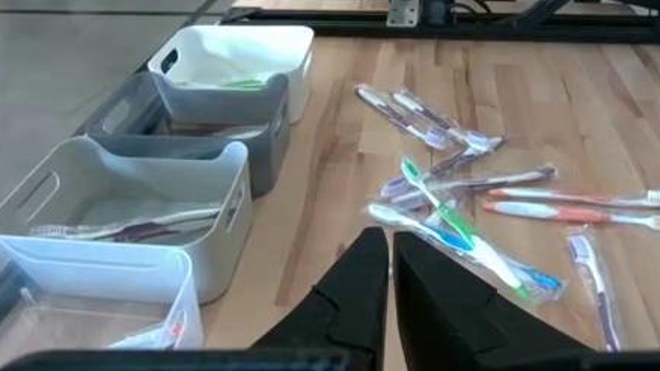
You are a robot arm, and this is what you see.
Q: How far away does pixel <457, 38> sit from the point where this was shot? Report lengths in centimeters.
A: Somewhere near 77.9 centimeters.
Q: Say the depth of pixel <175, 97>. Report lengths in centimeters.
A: That's 60.2 centimeters.
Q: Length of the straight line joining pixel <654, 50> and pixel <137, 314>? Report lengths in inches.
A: About 31.0 inches, straight-line.
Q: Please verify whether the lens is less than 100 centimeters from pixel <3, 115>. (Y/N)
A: N
